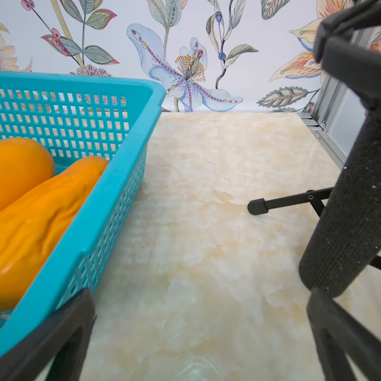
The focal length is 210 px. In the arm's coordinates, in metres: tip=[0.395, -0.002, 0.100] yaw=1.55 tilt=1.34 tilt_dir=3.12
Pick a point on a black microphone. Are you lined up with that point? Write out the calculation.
Black microphone: pixel (366, 214)
Going straight down, the gripper lands at: (201, 360)
Offset right in the picture ~ 0.098 m
Offset up in the picture ~ 0.049 m
Picture right, in the arm's axes = (cos(yaw), sin(yaw)) = (cos(1.55), sin(1.55)) = (0.021, 1.000)
Picture up, in the arm's axes = (-sin(yaw), cos(yaw)) = (-1.000, 0.021)
Move = offset right * picture right + offset up * picture up = 0.098 * (0.021, 1.000) + 0.049 * (-1.000, 0.021) = (-0.047, 0.099) m
New position = tip + move = (0.395, -0.002) + (-0.047, 0.099) = (0.348, 0.097) m
Distance to move = sqrt((-0.047)**2 + 0.099**2) = 0.110 m
Lined up (within 0.02 m)? 0.110 >= 0.02, so no
